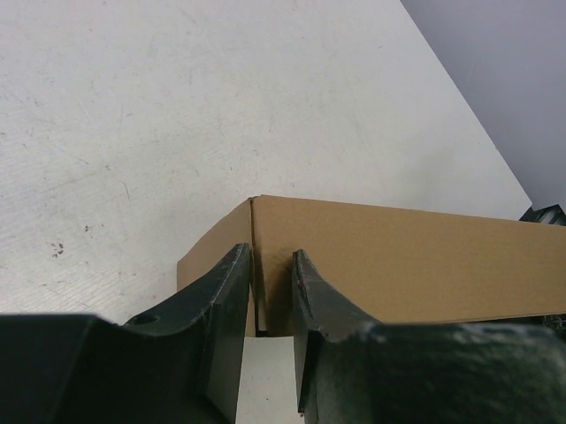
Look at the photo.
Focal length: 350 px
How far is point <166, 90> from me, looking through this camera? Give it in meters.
0.357m
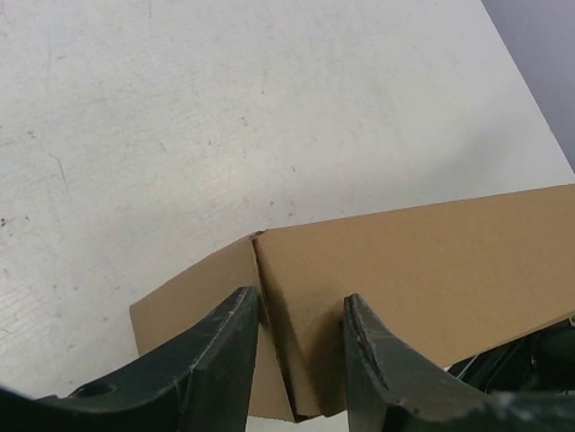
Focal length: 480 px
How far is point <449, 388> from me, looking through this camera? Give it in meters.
0.073m
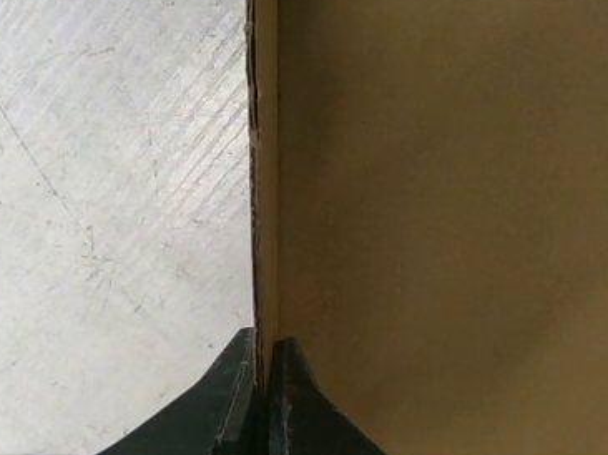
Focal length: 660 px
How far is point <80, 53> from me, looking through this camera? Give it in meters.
0.191m
